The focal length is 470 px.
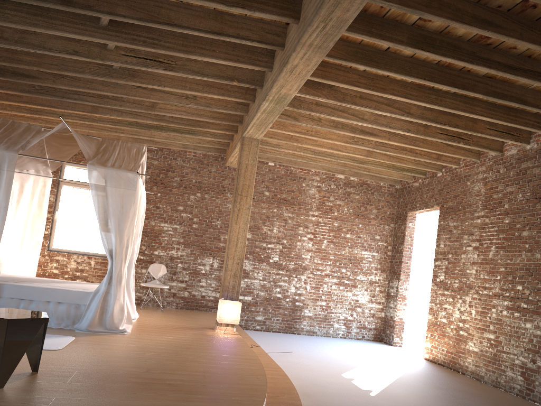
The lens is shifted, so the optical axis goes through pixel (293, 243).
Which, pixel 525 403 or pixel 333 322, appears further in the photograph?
pixel 333 322

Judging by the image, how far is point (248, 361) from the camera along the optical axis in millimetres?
5242

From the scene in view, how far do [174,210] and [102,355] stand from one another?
17.8 ft

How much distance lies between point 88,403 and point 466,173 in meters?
7.40

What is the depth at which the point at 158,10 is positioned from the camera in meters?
4.57

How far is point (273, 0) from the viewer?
4.26 metres

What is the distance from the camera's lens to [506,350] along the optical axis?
22.8ft

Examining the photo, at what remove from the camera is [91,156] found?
20.7 ft

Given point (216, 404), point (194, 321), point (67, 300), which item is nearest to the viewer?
point (216, 404)

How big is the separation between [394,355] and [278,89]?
578cm

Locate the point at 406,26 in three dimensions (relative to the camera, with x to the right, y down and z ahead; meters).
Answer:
(1.10, -2.14, 4.61)

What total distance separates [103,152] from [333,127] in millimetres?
3493

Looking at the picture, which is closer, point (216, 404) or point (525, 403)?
point (216, 404)

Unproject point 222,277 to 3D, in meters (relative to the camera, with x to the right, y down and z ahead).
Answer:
(-1.14, 0.55, 7.50)

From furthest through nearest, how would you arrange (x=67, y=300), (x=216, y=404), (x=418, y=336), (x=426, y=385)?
(x=418, y=336) > (x=426, y=385) > (x=67, y=300) > (x=216, y=404)

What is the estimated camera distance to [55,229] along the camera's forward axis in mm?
9204

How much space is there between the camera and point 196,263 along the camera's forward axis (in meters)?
9.82

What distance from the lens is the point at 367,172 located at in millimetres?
10194

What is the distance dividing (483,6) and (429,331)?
623cm

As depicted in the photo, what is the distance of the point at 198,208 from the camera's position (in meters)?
9.86

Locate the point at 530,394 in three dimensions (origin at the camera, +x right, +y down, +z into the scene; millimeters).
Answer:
(3252, 2074, 6391)

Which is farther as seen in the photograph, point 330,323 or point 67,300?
point 330,323

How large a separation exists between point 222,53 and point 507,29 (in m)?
2.97
